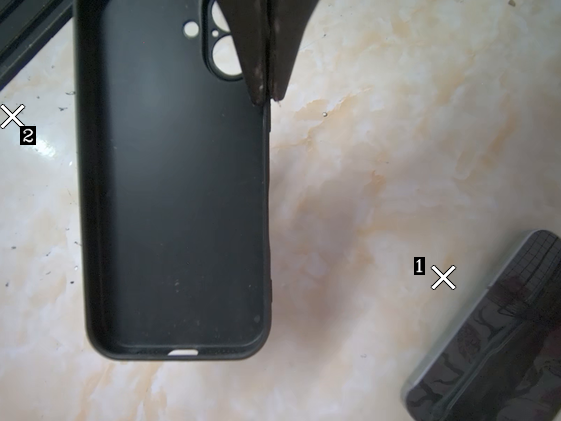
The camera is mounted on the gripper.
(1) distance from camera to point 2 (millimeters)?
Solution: Around 191mm.
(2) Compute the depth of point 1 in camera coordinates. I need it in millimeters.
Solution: Around 168mm.
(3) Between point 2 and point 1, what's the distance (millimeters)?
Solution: Around 359mm.
